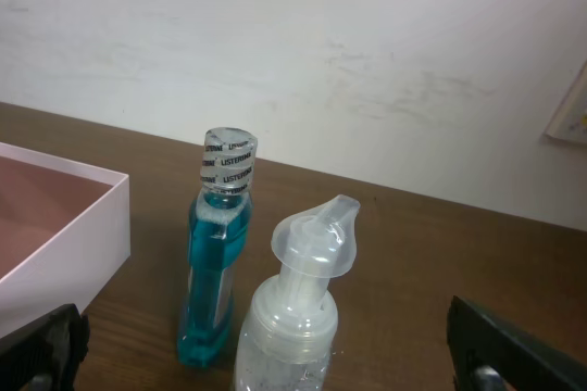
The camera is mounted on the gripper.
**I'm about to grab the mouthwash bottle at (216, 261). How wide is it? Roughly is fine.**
Around 0.03m.

